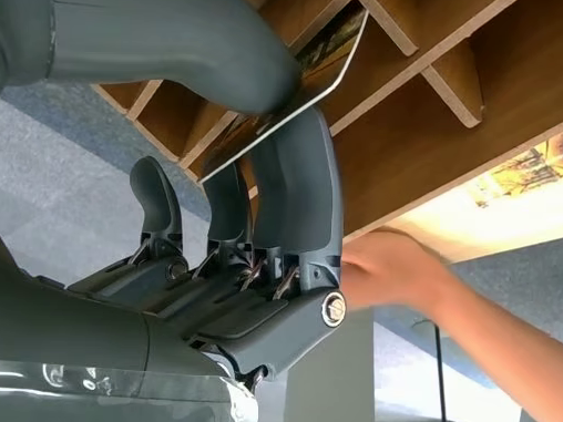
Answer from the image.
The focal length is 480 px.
Q: distance camera the spot at (57, 184)
A rough figure will do.
A: 6 feet.
Q: Which of the spot at (338, 394) and the spot at (535, 131) is at the greater distance from the camera?
A: The spot at (338, 394).
Q: How far away from the viewer does the spot at (61, 176) sit? A rough figure will do.
A: 6 feet.
Q: Taking depth into account, what's the distance between the spot at (141, 147) and the spot at (338, 394)? A rough figure will do.
A: 3 feet.
Q: Tell me whether the spot at (529, 75) is closer to the camera than the spot at (141, 147). Yes or no?
A: Yes.
Q: Is the spot at (552, 265) more than 10 feet from where the picture was taken? Yes or no?
A: No.
